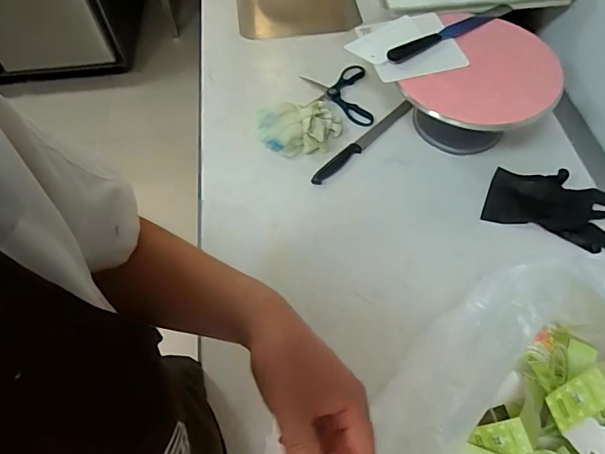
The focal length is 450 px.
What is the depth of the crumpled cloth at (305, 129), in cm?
88.9
